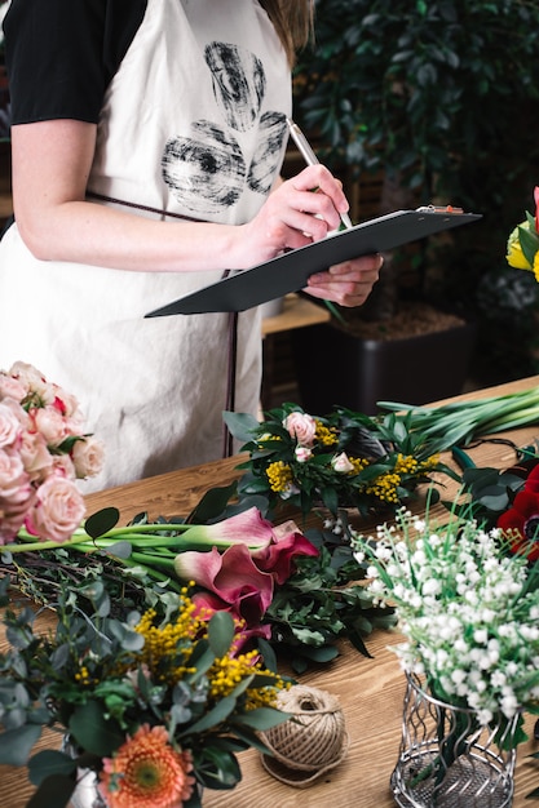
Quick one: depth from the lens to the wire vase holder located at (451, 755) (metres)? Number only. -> 1.10
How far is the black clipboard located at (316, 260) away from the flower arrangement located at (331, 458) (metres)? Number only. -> 0.18
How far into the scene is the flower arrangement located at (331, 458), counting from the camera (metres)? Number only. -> 1.41
